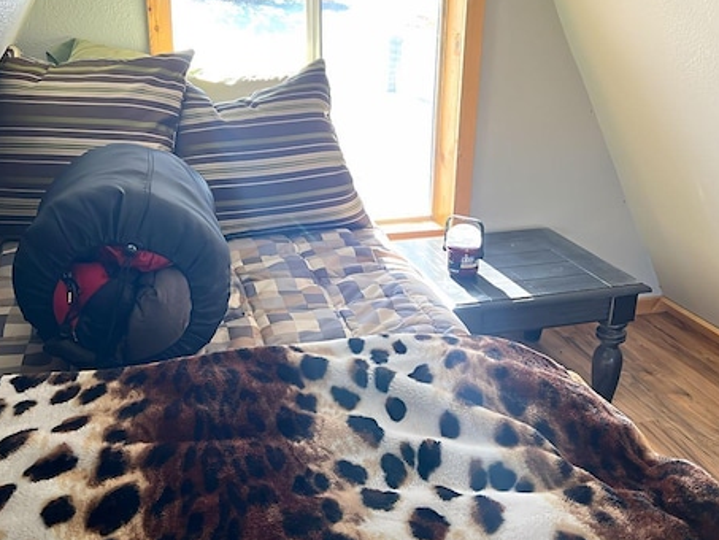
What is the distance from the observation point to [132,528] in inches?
33.5

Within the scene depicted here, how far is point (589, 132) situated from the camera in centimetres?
274

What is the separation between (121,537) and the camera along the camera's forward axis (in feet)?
2.75

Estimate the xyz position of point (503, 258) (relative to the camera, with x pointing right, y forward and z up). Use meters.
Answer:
(0.47, 2.35, 0.04)

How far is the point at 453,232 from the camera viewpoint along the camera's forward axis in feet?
7.36

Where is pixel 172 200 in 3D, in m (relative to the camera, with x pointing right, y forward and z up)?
(-0.33, 1.29, 0.12)

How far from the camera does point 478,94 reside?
2591 millimetres

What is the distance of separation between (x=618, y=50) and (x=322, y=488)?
6.22ft

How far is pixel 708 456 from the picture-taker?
212 centimetres

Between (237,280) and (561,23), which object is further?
(561,23)

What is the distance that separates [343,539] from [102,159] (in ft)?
3.12

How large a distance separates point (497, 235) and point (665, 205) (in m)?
0.62

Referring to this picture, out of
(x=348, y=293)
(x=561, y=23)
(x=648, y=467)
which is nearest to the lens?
(x=648, y=467)

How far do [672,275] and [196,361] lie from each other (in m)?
2.31

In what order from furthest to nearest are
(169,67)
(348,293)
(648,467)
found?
(169,67)
(348,293)
(648,467)

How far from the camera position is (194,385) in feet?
3.63

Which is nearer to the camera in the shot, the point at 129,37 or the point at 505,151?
the point at 129,37

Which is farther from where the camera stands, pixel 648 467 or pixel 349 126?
pixel 349 126

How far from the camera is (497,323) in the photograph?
2018 mm

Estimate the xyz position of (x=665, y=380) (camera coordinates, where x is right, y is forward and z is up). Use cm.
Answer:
(108, 255, -39)

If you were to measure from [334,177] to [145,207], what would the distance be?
86 centimetres

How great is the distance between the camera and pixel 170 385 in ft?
3.64

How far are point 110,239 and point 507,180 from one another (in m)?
1.81
